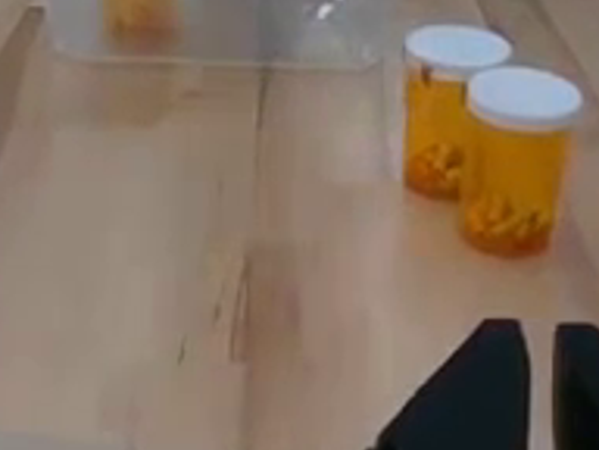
between point (491, 267) and point (591, 20) which is further from camera
Farther: point (591, 20)

Report the depth value at point (104, 442). Give it in cm.
I'd say 32.8 cm.

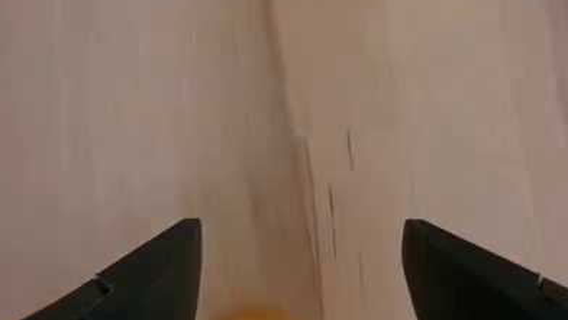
between point (163, 319) and point (487, 197) which is further from camera
Farther: point (487, 197)

Report the depth value at point (264, 86). Give it in cm.
I'd say 17.6 cm.

